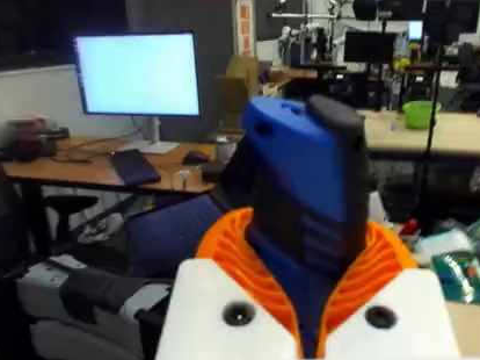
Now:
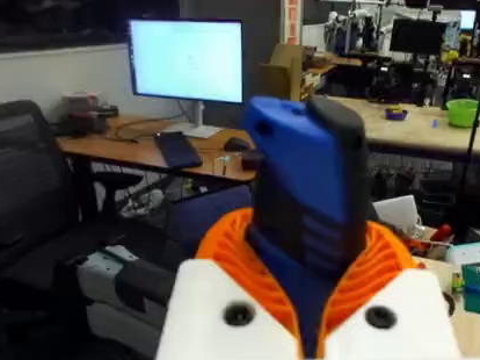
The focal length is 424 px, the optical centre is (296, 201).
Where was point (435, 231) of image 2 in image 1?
[403, 226]
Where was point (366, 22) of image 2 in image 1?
[319, 34]
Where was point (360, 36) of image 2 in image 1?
[314, 48]
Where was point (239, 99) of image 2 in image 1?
[196, 112]
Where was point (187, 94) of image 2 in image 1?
[141, 110]
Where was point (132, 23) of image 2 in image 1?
[79, 40]
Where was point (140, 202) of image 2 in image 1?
[98, 228]
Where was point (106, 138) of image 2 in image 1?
[56, 161]
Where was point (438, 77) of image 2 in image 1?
[392, 85]
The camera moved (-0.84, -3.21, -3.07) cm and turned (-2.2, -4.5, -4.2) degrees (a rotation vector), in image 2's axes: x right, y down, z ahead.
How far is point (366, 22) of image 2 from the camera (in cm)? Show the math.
Match in image 1: (319, 34)
Lens distortion: small
Corrected for the turn = (319, 34) rotated by (2.2, 4.5, 4.2) degrees = (366, 17)
Parallax in y = 17 - 22 = -5 px, too small to triangulate
Estimated depth ≈ 452.5 cm
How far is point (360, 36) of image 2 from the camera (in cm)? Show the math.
Match in image 1: (314, 48)
Lens distortion: small
Corrected for the turn = (314, 48) rotated by (2.2, 4.5, 4.2) degrees = (360, 31)
Parallax in y = 31 - 36 = -5 px, too small to triangulate
Estimated depth ≈ 457.7 cm
